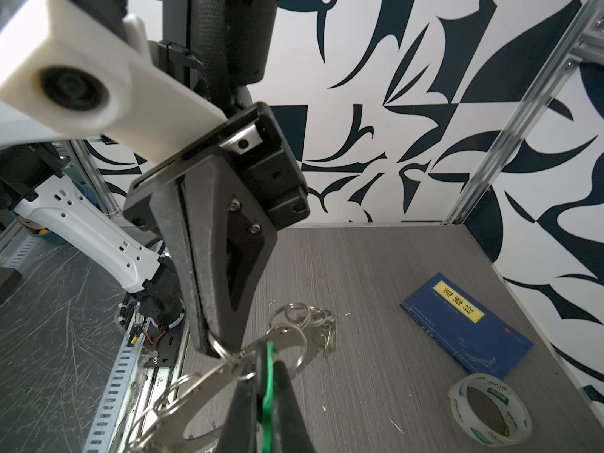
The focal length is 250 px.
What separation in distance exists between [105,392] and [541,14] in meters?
0.995

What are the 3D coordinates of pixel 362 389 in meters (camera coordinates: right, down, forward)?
(0.102, 0.271, 0.470)

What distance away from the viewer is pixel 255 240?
0.144 metres

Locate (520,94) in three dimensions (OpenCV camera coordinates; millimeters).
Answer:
(454, -261, 624)

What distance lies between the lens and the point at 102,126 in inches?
3.37

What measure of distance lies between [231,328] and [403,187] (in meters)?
0.737

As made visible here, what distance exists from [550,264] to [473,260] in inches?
5.07

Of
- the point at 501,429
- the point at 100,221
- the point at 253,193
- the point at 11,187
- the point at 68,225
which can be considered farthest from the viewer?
the point at 501,429

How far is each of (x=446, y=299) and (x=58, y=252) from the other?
0.939m

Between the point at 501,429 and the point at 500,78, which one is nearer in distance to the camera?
the point at 501,429

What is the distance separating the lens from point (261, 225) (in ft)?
0.469

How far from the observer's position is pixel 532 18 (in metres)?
0.529

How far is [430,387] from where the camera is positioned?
0.489 meters

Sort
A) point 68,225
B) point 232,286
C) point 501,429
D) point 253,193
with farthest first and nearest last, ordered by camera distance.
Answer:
point 501,429 > point 68,225 > point 253,193 > point 232,286

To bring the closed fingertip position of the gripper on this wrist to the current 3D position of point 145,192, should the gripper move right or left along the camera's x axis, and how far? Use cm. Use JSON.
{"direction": "left", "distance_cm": 7.0}

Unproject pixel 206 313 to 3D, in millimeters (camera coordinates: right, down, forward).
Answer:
(-40, 34, 99)

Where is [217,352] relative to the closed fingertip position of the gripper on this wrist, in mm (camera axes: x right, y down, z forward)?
(-19, -4, 5)

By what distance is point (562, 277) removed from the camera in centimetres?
58.5

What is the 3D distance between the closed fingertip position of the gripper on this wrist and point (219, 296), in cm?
3.2

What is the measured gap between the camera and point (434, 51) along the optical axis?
53.9 cm

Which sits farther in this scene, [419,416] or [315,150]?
[315,150]

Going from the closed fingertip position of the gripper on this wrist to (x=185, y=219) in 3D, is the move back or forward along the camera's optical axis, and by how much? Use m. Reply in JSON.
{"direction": "forward", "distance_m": 0.020}

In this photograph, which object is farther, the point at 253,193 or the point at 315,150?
the point at 315,150

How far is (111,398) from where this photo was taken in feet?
1.294

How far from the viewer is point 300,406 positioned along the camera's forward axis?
437 mm

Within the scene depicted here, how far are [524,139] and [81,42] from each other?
824 mm

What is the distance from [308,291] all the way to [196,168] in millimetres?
503
